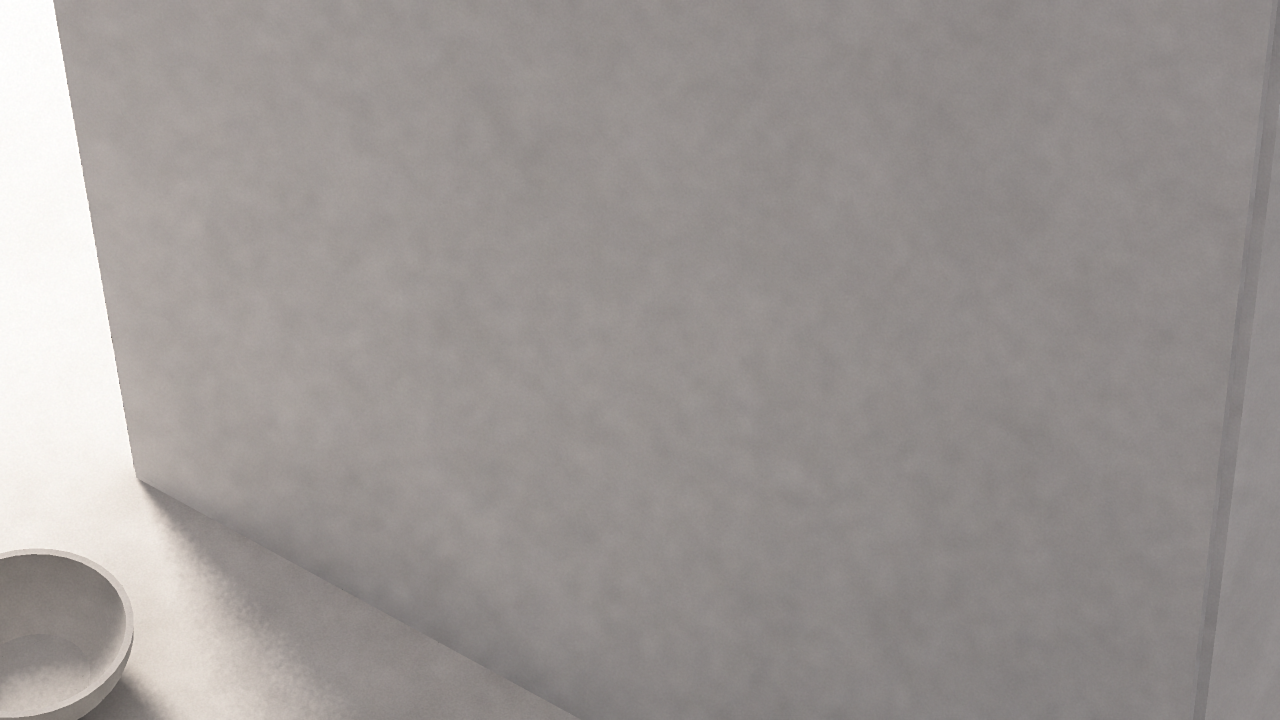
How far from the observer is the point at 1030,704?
1355 millimetres

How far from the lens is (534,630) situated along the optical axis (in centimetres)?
152.1

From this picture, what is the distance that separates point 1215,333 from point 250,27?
383mm

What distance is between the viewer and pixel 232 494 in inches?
62.83

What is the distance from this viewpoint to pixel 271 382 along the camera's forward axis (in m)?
1.524

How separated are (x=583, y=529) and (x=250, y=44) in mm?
217

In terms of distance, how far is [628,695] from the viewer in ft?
4.950

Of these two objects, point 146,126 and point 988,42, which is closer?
point 988,42

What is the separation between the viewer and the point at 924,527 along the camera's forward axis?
1329mm

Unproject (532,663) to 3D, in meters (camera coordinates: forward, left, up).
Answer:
(1.537, 0.041, -0.117)

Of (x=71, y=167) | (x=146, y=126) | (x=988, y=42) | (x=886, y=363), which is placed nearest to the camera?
(x=988, y=42)

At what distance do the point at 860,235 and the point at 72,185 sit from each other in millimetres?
599

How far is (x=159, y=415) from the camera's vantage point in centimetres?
159.2

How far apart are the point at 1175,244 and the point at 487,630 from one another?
45.4cm

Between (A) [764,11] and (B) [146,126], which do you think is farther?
(B) [146,126]

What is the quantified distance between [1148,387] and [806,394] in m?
0.147

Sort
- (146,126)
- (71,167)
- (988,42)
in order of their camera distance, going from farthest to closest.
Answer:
(71,167), (146,126), (988,42)

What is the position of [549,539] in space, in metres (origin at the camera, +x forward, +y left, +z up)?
(1.474, 0.034, -0.066)

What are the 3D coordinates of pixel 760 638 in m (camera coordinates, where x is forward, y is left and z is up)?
(1.430, -0.043, -0.100)

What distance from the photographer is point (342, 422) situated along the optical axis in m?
1.511

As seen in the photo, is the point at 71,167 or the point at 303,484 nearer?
the point at 303,484

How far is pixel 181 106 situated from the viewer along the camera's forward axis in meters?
1.442

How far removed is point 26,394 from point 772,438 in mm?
441
